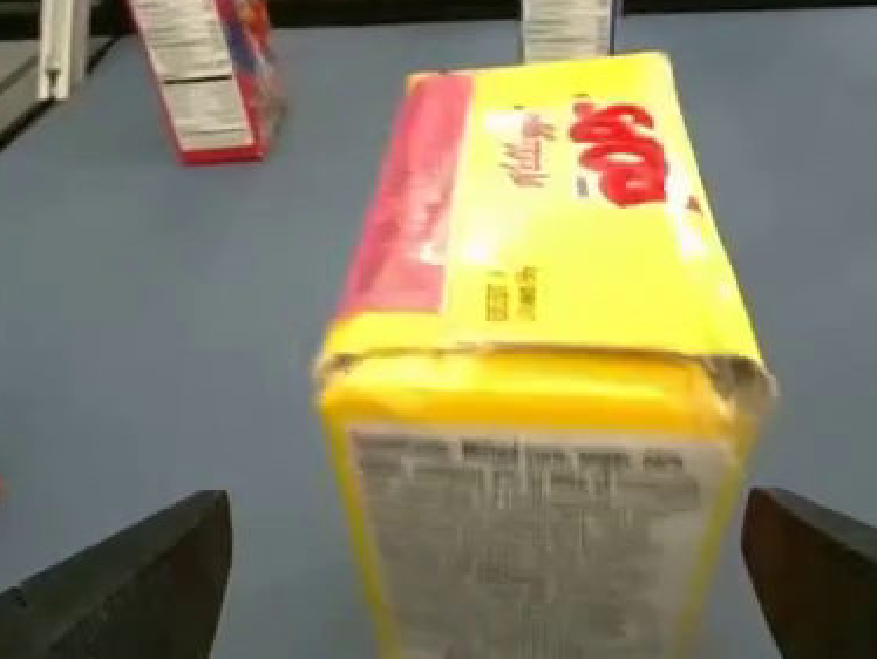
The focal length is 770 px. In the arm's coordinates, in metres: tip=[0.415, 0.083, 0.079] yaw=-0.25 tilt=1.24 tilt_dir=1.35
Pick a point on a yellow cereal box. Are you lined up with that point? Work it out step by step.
Yellow cereal box: pixel (538, 430)
Where the gripper would land if it went straight down: (508, 529)
Error right in the picture ≈ 0.003 m
Error up in the picture ≈ -0.019 m, ignoring height (the point only appears above the landing spot because of the viewpoint)
Picture right, in the arm's axes = (cos(yaw), sin(yaw)) = (cos(-0.25), sin(-0.25)) = (0.969, -0.247)
Picture up, in the arm's axes = (-sin(yaw), cos(yaw)) = (0.247, 0.969)
Move = error right * picture right + error up * picture up = 0.003 * (0.969, -0.247) + (-0.019) * (0.247, 0.969) = (-0.002, -0.019) m
Goal = tip + move = (0.415, 0.083) + (-0.002, -0.019) = (0.413, 0.064) m
Length of the move = sqrt((-0.002)^2 + (-0.019)^2) = 0.019 m
Lined up (within 0.02 m)? 0.019 < 0.02, so yes
